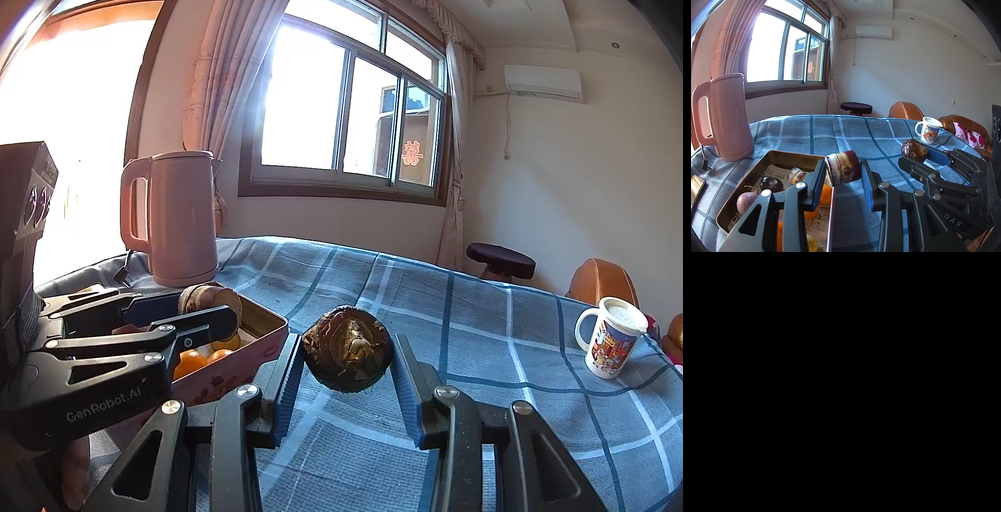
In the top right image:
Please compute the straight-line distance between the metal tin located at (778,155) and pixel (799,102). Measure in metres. 1.529 metres
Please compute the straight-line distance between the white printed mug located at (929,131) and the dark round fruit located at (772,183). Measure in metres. 0.543 metres
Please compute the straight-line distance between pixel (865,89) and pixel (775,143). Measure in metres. 2.393 metres
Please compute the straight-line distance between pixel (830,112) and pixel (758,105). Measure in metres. 1.668 metres
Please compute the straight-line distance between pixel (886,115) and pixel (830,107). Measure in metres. 1.228 metres
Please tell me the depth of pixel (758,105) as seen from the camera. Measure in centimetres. 92.8 centimetres
